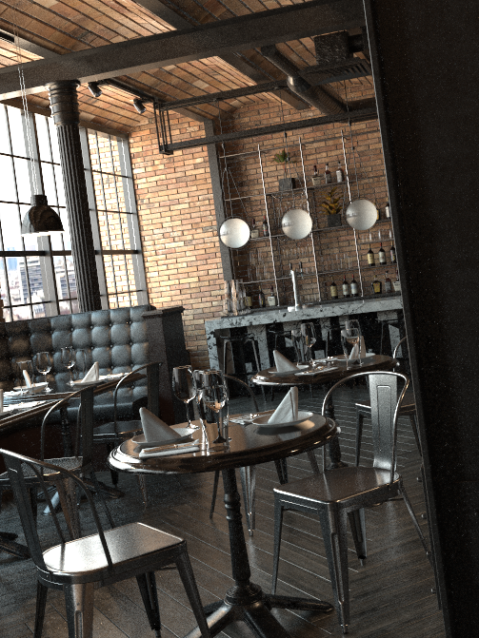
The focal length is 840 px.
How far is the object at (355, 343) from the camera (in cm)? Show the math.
Edge pixels: (350, 319), (357, 359)
Real size ≈ 23.1 cm
Size in pixels = √((357 - 350)² + (359 - 319)²) = 41 px
Depth = focal length · real size / size in pixels = 840 · 23.1 / 41 = 473.3 cm
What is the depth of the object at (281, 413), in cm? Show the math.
Edge pixels: (254, 425), (297, 388)
Real size ≈ 21.3 cm
Size in pixels = √((297 - 254)² + (425 - 388)²) = 57 px
Depth = focal length · real size / size in pixels = 840 · 21.3 / 57 = 313.9 cm
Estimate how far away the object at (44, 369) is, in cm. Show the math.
Edge pixels: (47, 351), (47, 392)
Real size ≈ 27.1 cm
Size in pixels = 392 - 351 = 41 px
Depth = focal length · real size / size in pixels = 840 · 27.1 / 41 = 555.2 cm
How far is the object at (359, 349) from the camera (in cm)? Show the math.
Edge pixels: (345, 357), (365, 344)
Real size ≈ 13.9 cm
Size in pixels = √((365 - 345)² + (357 - 344)²) = 24 px
Depth = focal length · real size / size in pixels = 840 · 13.9 / 24 = 486.5 cm
